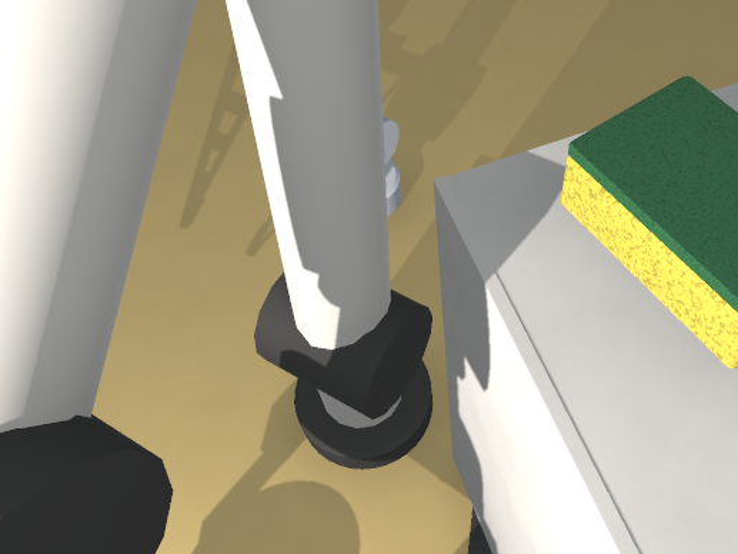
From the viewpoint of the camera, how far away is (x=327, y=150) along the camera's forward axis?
378mm

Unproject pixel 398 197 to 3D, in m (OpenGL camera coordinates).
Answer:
(0.032, 0.082, -0.779)

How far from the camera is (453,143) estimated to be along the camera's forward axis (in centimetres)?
82.9

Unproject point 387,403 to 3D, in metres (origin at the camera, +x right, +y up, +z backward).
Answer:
(0.014, -0.093, -0.555)

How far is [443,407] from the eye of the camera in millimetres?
663

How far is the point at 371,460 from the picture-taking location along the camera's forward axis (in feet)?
2.035

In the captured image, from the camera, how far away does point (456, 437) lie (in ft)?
1.864

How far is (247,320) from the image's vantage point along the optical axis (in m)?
0.736

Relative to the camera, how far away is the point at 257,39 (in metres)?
0.335

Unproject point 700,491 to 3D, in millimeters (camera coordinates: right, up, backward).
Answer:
(113, -73, -248)

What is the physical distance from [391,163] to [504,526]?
414 mm

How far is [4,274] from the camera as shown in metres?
0.202

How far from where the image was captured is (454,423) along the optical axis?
21.57 inches
